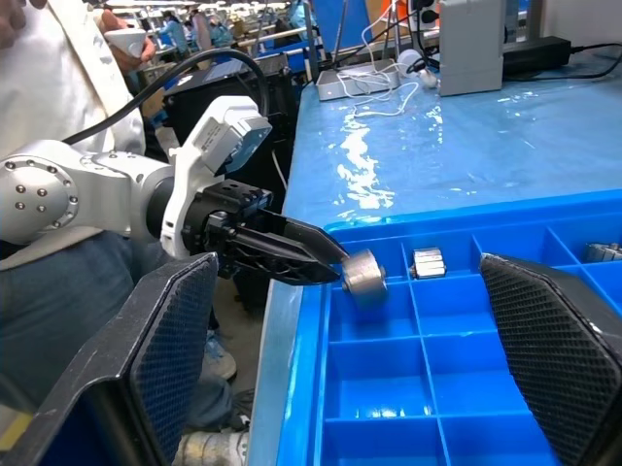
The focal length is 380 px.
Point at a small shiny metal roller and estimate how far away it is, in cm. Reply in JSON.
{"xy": [363, 276], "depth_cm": 23.5}
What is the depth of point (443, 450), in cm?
16.5
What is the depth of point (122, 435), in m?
0.06
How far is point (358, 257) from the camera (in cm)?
24.4
